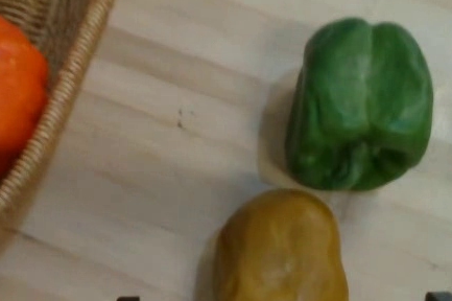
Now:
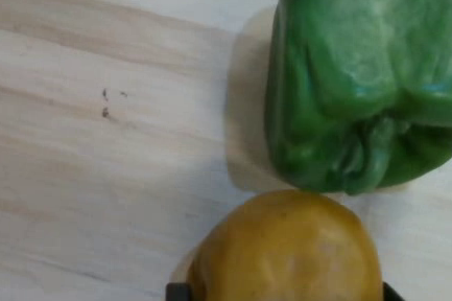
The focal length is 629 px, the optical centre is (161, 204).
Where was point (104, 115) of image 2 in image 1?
[179, 126]
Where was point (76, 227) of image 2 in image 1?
[155, 195]
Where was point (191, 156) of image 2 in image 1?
[234, 158]
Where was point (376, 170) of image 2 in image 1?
[354, 175]
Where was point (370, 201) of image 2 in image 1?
[351, 200]
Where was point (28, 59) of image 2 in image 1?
[131, 84]
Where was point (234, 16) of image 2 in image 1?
[271, 71]
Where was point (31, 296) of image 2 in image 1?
[122, 235]
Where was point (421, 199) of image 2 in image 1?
[384, 203]
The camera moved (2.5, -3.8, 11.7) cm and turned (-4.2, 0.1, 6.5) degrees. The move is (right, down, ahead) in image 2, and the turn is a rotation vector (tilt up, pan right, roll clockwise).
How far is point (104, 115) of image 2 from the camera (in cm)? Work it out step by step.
Match in image 1: (179, 126)
Lens distortion: small
Without the rotation = (179, 126) rotated by (4.2, -0.1, -6.5) degrees = (166, 77)
Disparity in x = 166 - 104 = 62 px
Pixels from centre = 166 - 161 = 5 px
Depth = (focal length * move right - pixels from centre * move ahead) / disparity = (629 * 2.5 - 5 * 11.7) / 62 = (1572.5 - 58.5) / 62 = 1514 / 62 = 24.4 cm
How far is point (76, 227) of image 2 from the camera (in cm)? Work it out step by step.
Match in image 1: (155, 195)
Lens distortion: small
Without the rotation = (155, 195) rotated by (4.2, -0.1, -6.5) degrees = (150, 150)
Disparity in y = 150 - 227 = -77 px
Pixels from centre = 150 - 204 = -54 px
Depth = (focal length * move down - pixels from centre * move ahead) / disparity = (629 * (-3.8) - (-54) * 11.7) / (-77) = (-2390.2 - (-631.8)) / (-77) = -1758.4 / (-77) = 22.8 cm
